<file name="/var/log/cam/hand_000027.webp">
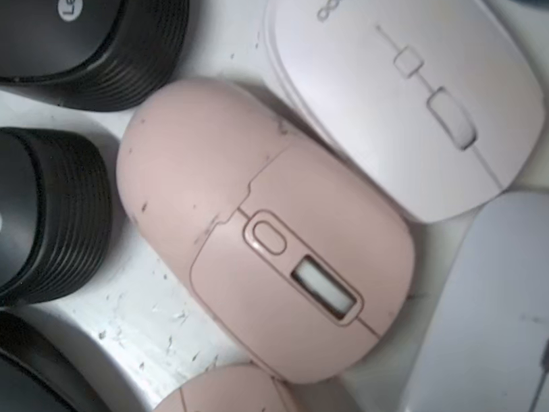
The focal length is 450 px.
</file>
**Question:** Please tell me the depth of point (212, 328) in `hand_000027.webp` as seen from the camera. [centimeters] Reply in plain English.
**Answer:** The depth is 15.8 centimetres.

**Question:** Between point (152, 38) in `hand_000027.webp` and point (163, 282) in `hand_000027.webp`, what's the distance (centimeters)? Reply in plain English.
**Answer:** Around 8.0 centimetres, point to point.

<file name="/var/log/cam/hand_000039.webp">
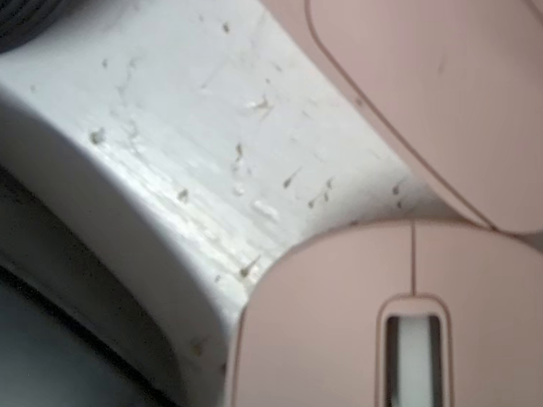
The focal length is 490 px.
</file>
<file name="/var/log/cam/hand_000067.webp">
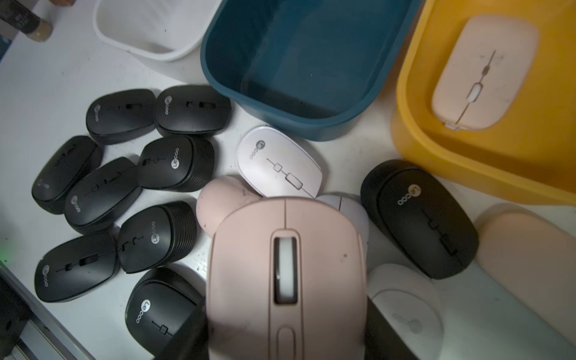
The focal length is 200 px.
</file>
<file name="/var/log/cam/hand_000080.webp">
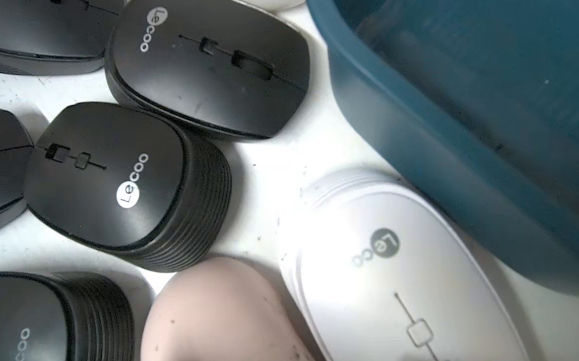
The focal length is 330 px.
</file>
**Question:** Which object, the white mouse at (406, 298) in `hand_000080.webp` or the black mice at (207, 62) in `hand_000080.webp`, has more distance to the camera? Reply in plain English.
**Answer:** Looks like the black mice.

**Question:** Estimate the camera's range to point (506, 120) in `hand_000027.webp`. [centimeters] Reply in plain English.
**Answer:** Depth: 13.7 centimetres.

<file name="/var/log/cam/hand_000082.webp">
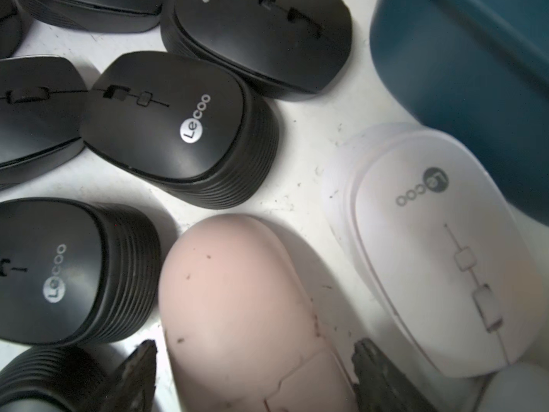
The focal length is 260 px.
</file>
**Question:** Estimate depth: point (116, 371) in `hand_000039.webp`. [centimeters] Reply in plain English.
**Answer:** Somewhere near 9.0 centimetres.

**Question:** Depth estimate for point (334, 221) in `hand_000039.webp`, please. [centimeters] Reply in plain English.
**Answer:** Depth: 9.4 centimetres.

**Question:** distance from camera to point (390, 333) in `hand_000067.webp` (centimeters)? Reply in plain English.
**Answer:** Somewhere near 6.4 centimetres.

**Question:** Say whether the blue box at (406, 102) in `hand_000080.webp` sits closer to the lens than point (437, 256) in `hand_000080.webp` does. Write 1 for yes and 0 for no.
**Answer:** 1

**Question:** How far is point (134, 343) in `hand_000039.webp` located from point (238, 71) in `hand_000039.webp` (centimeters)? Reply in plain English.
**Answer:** roughly 4.7 centimetres

